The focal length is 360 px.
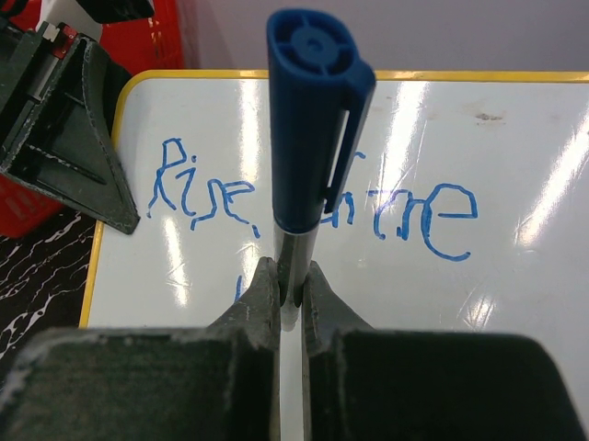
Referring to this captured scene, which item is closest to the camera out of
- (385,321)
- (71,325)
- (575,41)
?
(385,321)

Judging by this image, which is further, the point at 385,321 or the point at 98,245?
the point at 98,245

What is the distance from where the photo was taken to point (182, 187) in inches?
9.25

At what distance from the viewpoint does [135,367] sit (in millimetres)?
34

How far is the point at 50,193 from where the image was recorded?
0.739 feet

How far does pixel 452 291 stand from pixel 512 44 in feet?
1.465

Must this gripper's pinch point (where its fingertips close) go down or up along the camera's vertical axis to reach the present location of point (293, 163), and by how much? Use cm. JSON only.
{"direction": "up", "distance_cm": 2.9}

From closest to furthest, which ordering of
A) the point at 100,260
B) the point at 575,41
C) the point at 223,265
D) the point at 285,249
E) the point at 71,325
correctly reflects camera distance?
the point at 285,249
the point at 223,265
the point at 100,260
the point at 71,325
the point at 575,41

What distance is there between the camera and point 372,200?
0.649 feet

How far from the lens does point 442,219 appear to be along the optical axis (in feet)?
0.616

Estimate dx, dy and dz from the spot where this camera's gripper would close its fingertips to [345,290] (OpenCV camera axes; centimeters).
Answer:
(2.7, 1.6, 4.5)

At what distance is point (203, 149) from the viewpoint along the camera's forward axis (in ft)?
0.769

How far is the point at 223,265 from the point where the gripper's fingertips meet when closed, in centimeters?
8.0

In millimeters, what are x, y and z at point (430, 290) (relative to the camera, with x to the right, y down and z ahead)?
(67, 34, 183)

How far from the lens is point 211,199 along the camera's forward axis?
8.96 inches

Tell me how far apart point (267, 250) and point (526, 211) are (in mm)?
138

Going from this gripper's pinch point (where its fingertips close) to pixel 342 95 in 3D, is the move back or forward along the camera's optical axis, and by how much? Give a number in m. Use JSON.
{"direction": "back", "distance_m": 0.104}

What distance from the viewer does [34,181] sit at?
22.6 centimetres

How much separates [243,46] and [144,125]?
1.490 feet

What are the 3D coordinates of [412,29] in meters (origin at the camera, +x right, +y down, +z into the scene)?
(0.162, -0.276, 0.506)

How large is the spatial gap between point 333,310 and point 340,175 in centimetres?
4.3

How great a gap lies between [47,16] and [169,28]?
0.429 metres

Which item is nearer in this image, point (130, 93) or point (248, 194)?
point (248, 194)

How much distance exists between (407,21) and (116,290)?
50.4 cm

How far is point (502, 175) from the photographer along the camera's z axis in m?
0.183

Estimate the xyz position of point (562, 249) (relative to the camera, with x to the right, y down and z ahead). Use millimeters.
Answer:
(128, 12, 172)

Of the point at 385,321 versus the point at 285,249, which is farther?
the point at 385,321
